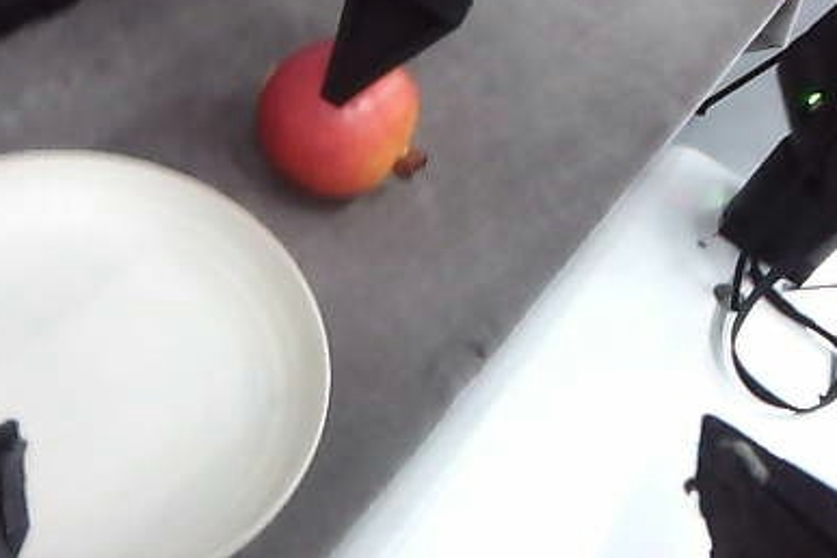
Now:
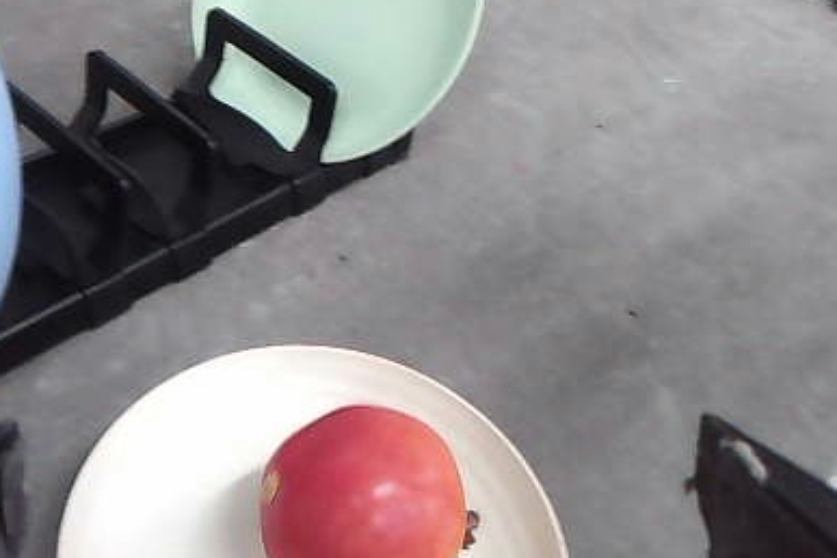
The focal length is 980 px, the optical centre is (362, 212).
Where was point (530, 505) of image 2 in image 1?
[294, 298]
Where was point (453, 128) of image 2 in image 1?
out of view
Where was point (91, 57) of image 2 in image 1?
out of view
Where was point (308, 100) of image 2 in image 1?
out of view
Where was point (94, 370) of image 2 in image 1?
out of view
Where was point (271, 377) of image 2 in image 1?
[22, 188]
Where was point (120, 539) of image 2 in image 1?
out of view
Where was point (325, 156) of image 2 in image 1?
out of view
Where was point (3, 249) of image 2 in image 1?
out of view
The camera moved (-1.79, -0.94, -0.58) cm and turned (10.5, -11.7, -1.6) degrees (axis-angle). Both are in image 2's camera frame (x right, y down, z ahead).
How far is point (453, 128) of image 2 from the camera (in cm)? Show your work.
Same point in image 1: out of view, so can't triangulate
Depth ≈ 67.7 cm
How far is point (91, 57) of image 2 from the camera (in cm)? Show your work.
Same point in image 1: out of view, so can't triangulate
Depth ≈ 54.4 cm
